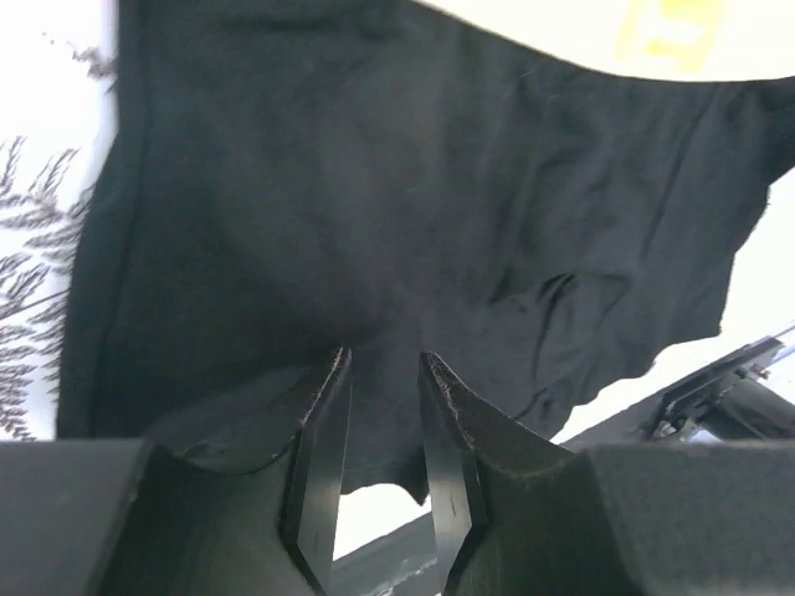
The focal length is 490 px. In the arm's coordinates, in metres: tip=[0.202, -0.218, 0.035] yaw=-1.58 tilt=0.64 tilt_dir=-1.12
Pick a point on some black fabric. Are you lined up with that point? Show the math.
Black fabric: pixel (374, 176)
Going straight down, the gripper lands at: (360, 337)
Error right in the picture ~ 0.005 m
Error up in the picture ~ 0.053 m
Picture right, in the arm's axes = (cos(yaw), sin(yaw)) = (cos(-1.58), sin(-1.58)) = (-0.009, -1.000)
Picture up, in the arm's axes = (-sin(yaw), cos(yaw)) = (1.000, -0.009)
Move = error right * picture right + error up * picture up = 0.005 * (-0.009, -1.000) + 0.053 * (1.000, -0.009) = (0.053, -0.005) m
New position = tip + move = (0.202, -0.218) + (0.053, -0.005) = (0.255, -0.223) m
Distance to move = sqrt(0.053**2 + (-0.005)**2) = 0.053 m
Lined up (within 0.02 m)? 0.053 >= 0.02, so no
